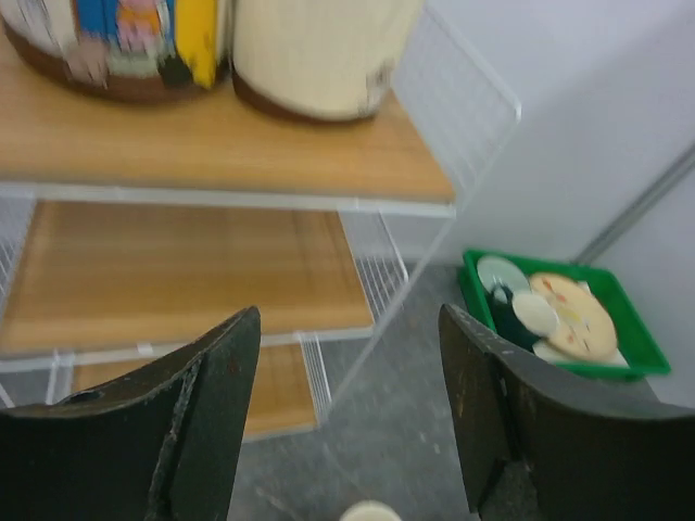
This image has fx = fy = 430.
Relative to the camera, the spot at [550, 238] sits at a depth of 36.8 in.
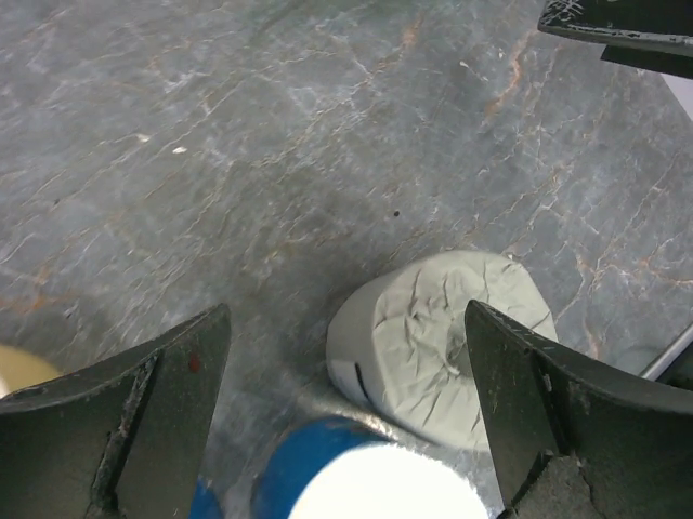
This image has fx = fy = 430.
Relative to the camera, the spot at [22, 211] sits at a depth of 10.6 in.
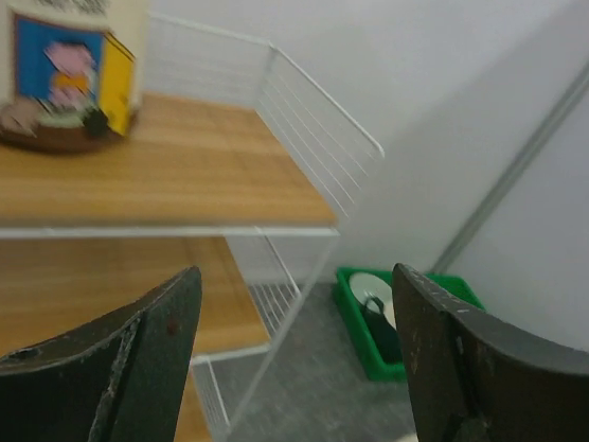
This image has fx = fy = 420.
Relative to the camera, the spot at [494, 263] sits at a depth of 38.8 in.
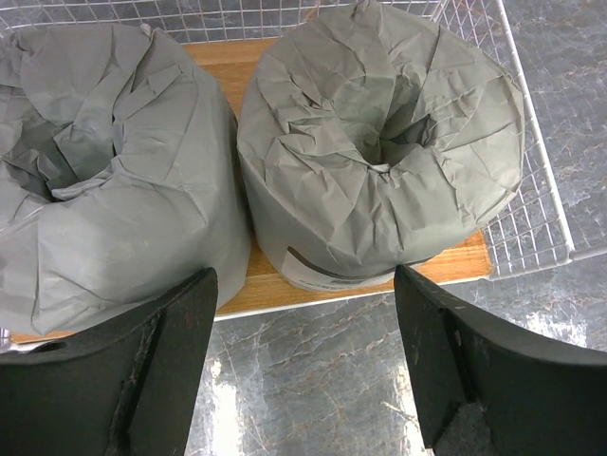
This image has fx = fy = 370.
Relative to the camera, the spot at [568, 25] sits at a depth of 12.3 in.
